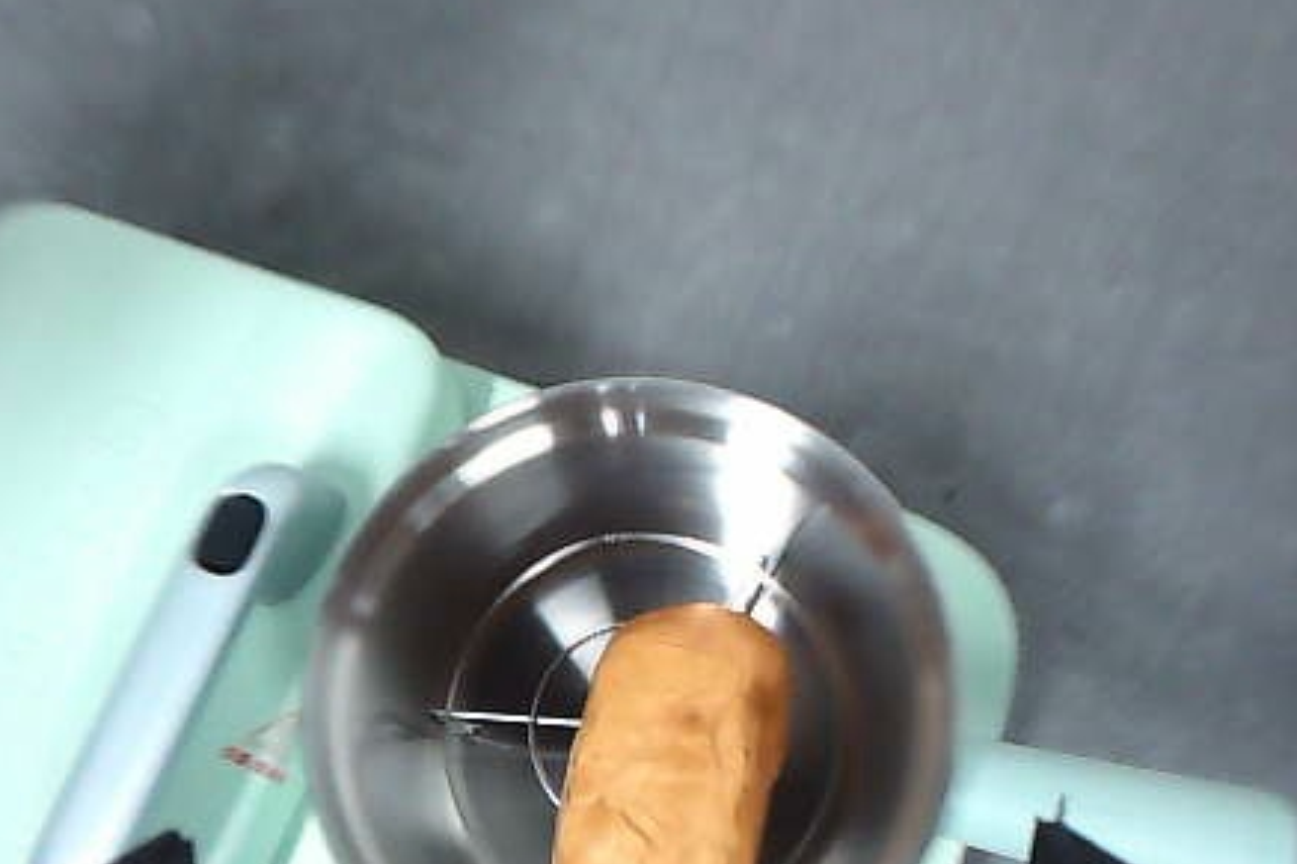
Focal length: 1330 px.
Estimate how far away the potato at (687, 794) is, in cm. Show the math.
Physical size ≈ 4.6 cm
Edges: (571, 766), (764, 813)
Size in pixels = √((764 − 571)² + (813 − 766)²) = 199 px
Depth = focal length × physical size ÷ size in pixels = 1330 × 4.6 ÷ 199 = 30.7 cm
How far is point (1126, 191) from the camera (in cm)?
48.7
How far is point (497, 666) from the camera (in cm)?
35.0
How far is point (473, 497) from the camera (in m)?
0.326
